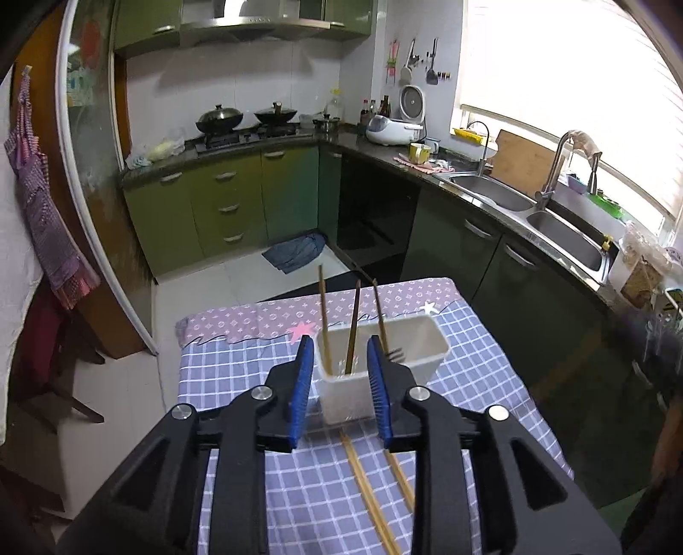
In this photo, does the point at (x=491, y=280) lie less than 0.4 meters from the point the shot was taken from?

no

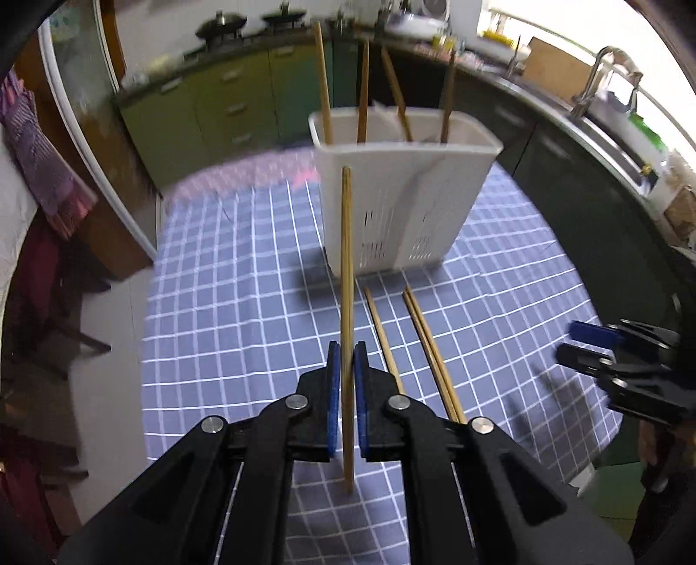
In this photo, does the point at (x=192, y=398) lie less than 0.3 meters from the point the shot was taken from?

yes

